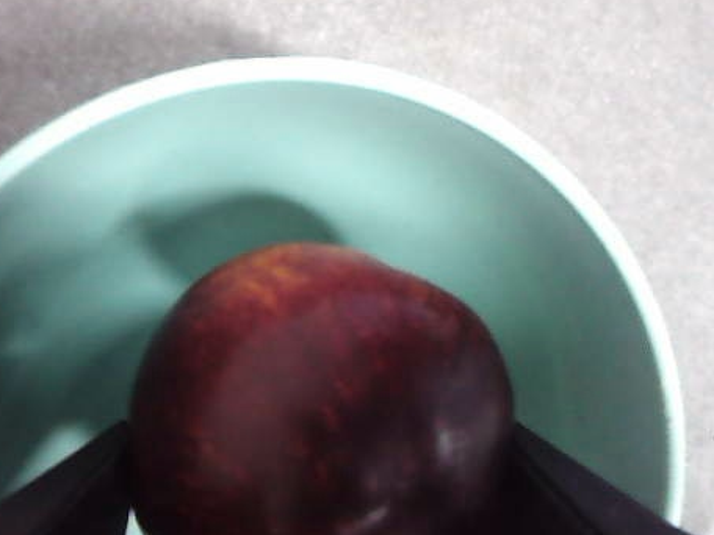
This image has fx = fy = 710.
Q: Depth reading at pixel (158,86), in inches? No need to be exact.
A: 4 inches
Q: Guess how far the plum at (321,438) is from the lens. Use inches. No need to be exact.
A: 3 inches
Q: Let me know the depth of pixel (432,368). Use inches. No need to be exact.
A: 4 inches
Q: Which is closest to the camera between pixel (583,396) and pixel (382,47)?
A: Pixel (583,396)
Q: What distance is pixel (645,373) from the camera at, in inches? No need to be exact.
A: 5 inches
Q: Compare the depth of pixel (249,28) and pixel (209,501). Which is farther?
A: Pixel (249,28)
